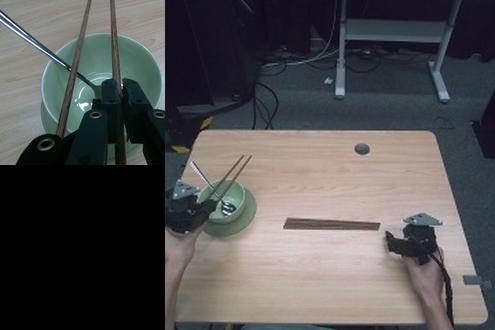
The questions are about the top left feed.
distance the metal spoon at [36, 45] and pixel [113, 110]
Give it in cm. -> I'd say 12 centimetres.
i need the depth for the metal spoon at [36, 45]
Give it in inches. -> It's roughly 6 inches from the lens.
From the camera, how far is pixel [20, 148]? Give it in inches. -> Around 8 inches.
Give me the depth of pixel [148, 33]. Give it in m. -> About 0.26 metres from the camera.
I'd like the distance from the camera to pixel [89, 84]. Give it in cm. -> Approximately 18 centimetres.
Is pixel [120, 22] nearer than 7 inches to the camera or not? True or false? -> false
